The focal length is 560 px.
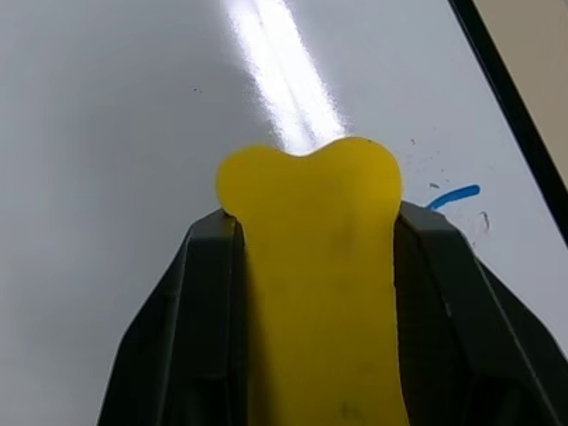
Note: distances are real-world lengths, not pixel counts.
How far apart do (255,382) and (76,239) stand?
2.16 inches

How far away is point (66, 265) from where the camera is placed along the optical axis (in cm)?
11.7

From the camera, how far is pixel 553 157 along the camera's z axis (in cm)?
12.0

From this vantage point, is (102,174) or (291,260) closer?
(291,260)

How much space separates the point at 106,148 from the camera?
12.0cm

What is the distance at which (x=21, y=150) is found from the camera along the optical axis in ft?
0.396

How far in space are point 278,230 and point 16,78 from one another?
78 millimetres

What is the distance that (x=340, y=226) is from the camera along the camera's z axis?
0.087m

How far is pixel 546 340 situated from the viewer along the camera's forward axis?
0.226 ft

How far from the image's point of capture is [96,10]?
12.5 centimetres

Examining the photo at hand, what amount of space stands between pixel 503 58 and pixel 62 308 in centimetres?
11.0

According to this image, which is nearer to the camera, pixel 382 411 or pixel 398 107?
pixel 382 411

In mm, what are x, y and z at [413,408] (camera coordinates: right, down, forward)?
(18, 28, 81)

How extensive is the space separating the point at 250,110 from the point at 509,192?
0.058 meters

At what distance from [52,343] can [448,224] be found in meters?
0.083

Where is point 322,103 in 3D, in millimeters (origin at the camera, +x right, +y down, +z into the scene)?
(8, -24, 121)

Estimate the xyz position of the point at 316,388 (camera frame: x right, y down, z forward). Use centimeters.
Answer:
(0.5, 2.6, 8.6)

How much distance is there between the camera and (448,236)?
0.268ft

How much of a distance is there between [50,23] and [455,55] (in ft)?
0.307

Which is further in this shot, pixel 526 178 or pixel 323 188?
pixel 526 178

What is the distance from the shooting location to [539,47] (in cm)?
12.4
